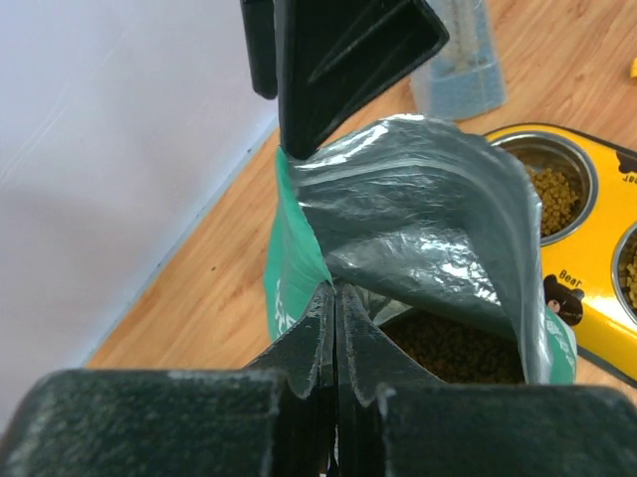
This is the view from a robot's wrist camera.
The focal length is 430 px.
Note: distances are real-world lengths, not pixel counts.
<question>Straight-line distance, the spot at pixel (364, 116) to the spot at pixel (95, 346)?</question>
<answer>53.3cm.</answer>
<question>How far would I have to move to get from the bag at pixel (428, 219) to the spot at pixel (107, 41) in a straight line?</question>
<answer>43.7cm.</answer>
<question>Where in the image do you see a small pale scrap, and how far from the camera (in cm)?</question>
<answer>The camera can't see the small pale scrap from here.</answer>
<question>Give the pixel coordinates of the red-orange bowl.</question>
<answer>I can't see the red-orange bowl here.</answer>
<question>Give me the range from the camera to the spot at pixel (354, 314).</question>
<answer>11.3cm.</answer>
